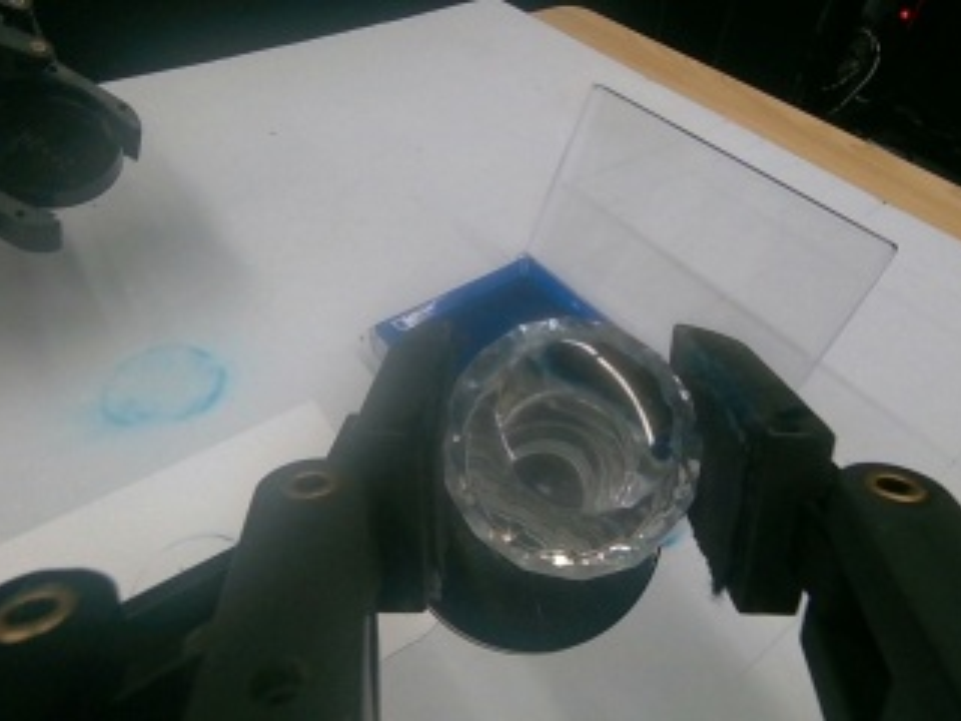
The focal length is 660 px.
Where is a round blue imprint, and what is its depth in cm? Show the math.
Position in the image: (166, 383)
Edge pixels: (106, 386), (223, 386)
Span in pixels = 223 - 106 = 117 px
Real span ≈ 4.8 cm
Depth = focal length · real span / span in pixels = 660 · 4.8 / 117 = 27.1 cm
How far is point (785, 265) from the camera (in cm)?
23.4
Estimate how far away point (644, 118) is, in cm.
26.0
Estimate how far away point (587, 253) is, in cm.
29.1
